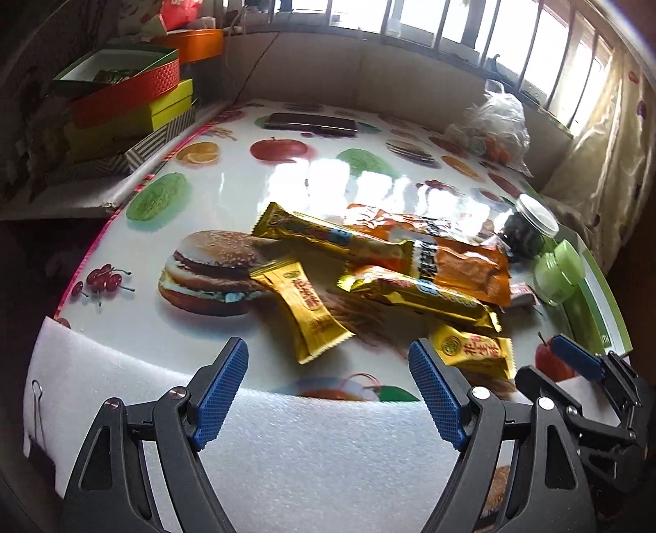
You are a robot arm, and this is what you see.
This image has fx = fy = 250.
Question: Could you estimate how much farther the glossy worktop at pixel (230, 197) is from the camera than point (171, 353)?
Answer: 10.2 cm

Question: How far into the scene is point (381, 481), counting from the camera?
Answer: 10.7 cm

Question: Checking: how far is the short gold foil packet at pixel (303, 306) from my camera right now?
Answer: 15.6 cm

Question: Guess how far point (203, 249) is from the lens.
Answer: 19.7 cm

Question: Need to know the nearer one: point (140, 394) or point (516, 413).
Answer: point (516, 413)

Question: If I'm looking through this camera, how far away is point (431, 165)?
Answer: 36.6 cm

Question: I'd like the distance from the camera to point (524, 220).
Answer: 23.2 cm

